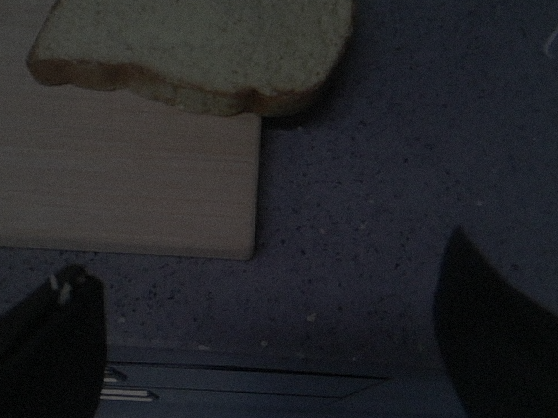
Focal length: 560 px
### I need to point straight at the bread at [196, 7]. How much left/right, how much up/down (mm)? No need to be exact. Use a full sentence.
In its own frame, the gripper should go toward the bread at [196, 7] by 33 mm to the left and 39 mm up.

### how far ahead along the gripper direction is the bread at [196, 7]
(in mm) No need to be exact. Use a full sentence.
Only counting the approach direction, the bread at [196, 7] is forward of the fingertip plane by 182 mm.

